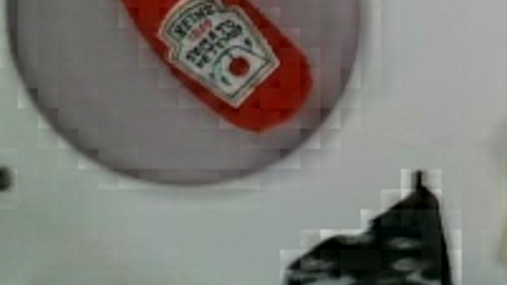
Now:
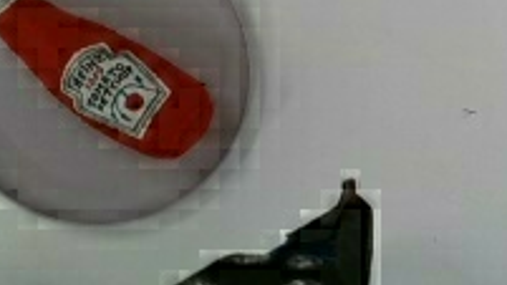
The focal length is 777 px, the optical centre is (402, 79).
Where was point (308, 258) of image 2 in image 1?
on the gripper
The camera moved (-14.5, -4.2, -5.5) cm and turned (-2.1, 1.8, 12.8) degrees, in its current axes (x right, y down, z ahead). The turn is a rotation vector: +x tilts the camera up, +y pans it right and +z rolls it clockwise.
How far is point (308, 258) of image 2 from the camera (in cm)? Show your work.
In image 1: it moves with the camera, so can't triangulate
Depth by eye ≈ 12.4 cm
